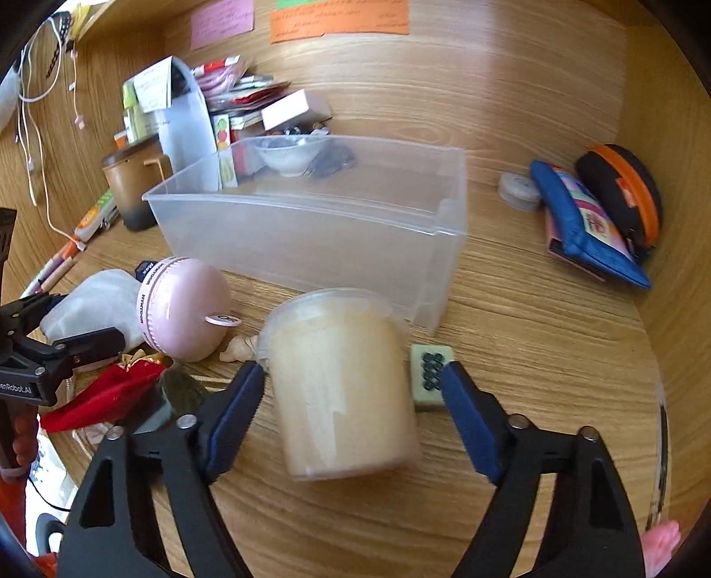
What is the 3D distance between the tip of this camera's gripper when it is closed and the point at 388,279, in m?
0.054

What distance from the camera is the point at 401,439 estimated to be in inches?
3.51

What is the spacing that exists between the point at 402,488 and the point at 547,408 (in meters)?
0.099

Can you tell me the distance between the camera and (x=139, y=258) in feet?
0.784

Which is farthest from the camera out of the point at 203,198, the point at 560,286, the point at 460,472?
the point at 560,286

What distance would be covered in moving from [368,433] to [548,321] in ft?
0.563

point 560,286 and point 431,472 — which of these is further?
point 560,286

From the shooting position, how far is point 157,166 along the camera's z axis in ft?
0.813

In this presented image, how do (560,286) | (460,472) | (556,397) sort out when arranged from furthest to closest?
(560,286)
(556,397)
(460,472)

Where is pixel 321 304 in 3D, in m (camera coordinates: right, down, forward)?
(-0.012, 0.003, 0.111)

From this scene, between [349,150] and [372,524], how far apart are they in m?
0.300

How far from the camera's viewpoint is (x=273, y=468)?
0.367 ft

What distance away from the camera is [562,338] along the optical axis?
0.159m

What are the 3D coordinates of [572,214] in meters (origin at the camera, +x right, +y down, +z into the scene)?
(0.203, -0.074, 0.182)

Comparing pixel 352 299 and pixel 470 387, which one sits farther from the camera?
pixel 352 299

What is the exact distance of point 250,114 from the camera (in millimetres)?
291

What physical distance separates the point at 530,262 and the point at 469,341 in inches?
4.96

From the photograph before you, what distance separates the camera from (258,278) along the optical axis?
0.205 metres

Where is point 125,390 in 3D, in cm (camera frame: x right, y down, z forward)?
(-10.7, 4.5, 9.2)

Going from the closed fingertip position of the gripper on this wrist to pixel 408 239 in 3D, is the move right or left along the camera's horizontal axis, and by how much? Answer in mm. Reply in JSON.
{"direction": "right", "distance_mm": 26}

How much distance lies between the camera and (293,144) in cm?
26.8

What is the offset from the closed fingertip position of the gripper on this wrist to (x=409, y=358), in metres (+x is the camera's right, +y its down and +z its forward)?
(0.030, -0.004, 0.011)

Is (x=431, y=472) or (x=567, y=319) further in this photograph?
(x=567, y=319)

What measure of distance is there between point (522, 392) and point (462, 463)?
0.060 metres

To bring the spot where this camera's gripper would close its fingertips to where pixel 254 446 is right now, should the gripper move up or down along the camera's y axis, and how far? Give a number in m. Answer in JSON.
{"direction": "down", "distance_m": 0.041}

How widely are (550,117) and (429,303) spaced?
1.109 ft

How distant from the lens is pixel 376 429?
8.8 cm
